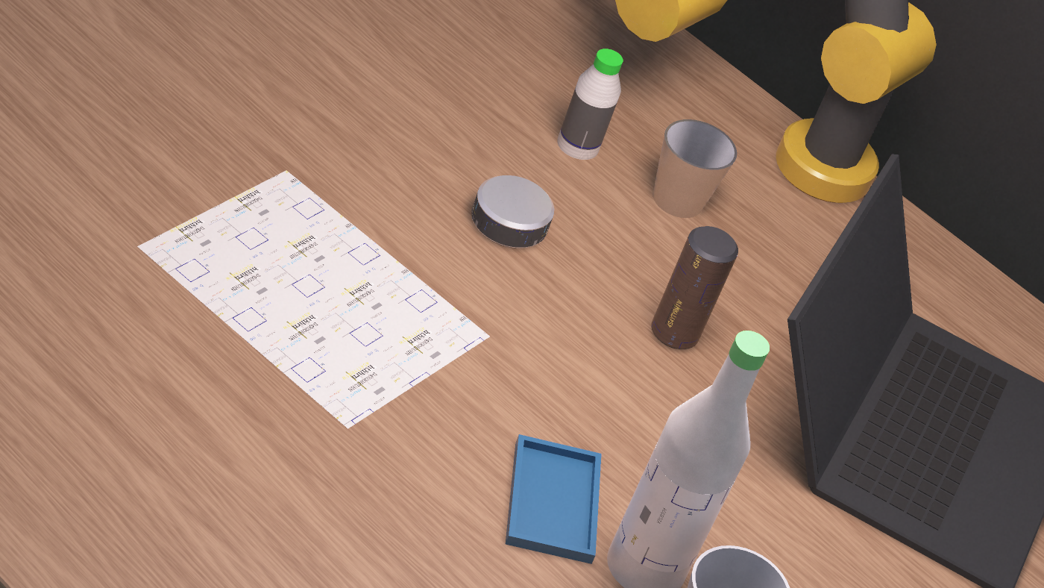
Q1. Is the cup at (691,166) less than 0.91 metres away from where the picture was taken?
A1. nope

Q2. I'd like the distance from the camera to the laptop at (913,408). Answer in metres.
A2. 2.13 metres

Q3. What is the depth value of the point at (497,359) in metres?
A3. 2.04 metres

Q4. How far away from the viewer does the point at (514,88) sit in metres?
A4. 2.37 metres

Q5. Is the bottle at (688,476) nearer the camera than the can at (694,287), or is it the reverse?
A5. the bottle

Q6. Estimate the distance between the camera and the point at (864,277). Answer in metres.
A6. 2.08 metres

